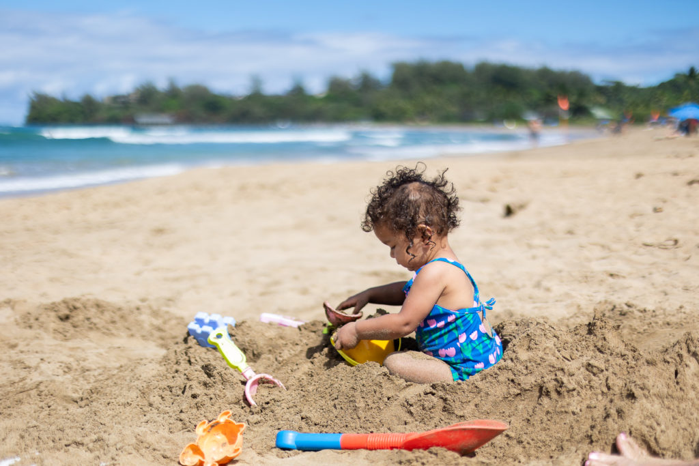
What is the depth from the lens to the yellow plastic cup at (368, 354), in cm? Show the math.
Edge pixels: (336, 350), (396, 348)
Real size across the line of sight ~ 27.6 cm
Apparent size = sqrt((396 - 336)**2 + (350 - 348)**2) = 60 px
Focal length ~ 530 px
Depth = focal length * real size / apparent size = 530 * 27.6 / 60 = 243.8 cm
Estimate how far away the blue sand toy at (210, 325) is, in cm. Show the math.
Edge pixels: (231, 316), (203, 347)
Real size across the line of sight ~ 22.1 cm
Apparent size = sqrt((231 - 203)**2 + (347 - 316)**2) = 42 px
Depth = focal length * real size / apparent size = 530 * 22.1 / 42 = 278.9 cm
